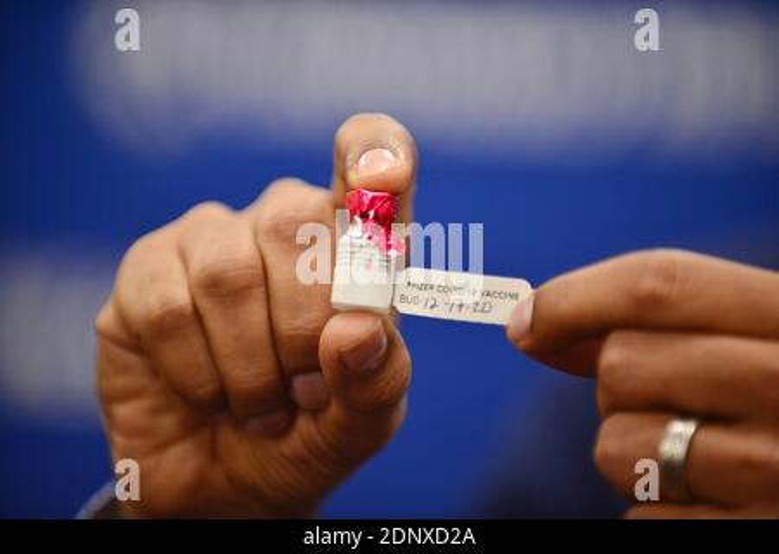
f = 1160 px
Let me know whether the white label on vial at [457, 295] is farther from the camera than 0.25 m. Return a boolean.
true
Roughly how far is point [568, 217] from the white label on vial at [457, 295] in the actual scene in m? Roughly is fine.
The distance is about 0.08 m.
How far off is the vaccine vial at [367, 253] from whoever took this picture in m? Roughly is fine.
It's about 0.34 m away.
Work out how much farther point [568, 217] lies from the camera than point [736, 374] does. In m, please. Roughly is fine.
I'd say 0.07 m.
